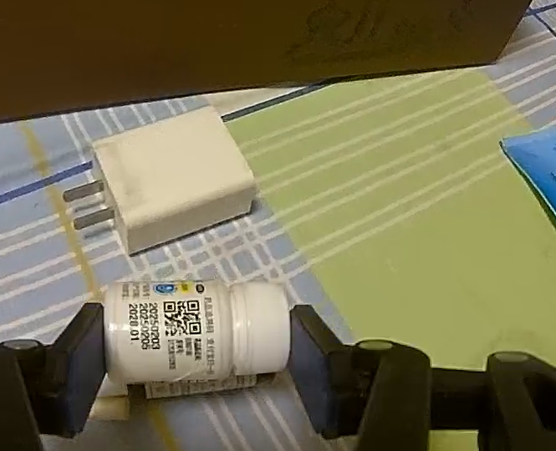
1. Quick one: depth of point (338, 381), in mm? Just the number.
111
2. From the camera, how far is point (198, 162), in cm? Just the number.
22.3
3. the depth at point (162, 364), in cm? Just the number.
14.5
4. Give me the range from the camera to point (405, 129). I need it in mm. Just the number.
282
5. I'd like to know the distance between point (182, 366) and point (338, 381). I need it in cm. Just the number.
4.9
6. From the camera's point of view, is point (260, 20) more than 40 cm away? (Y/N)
N
